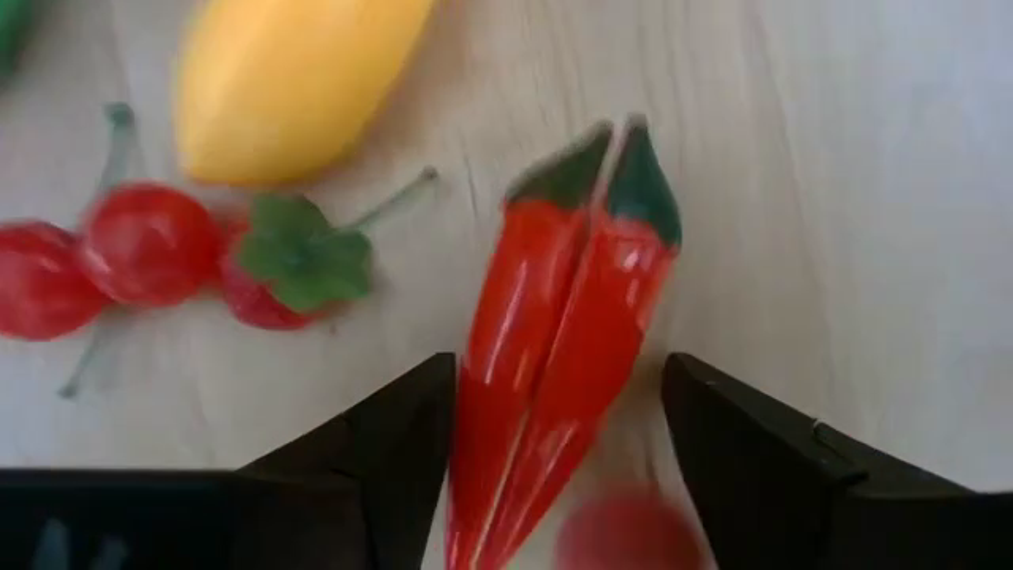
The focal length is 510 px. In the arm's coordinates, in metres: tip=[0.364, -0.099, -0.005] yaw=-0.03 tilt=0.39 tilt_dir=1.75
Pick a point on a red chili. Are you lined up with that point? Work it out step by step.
Red chili: at (564, 342)
Spot straight below the gripper: (558, 379)
Error right in the picture ≈ 0.001 m
Error up in the picture ≈ 0.010 m
Picture right, in the arm's axes = (cos(yaw), sin(yaw)) = (cos(-0.03), sin(-0.03)) = (1.000, -0.030)
Picture up, in the arm's axes = (-sin(yaw), cos(yaw)) = (0.030, 1.000)
Move = error right * picture right + error up * picture up = 0.001 * (1.000, -0.030) + 0.010 * (0.030, 1.000) = (0.001, 0.010) m
New position = tip + move = (0.364, -0.099) + (0.001, 0.010) = (0.365, -0.089) m
Distance to move = sqrt(0.001^2 + 0.010^2) = 0.010 m
Lined up (within 0.02 m)? 0.010 < 0.02, so yes
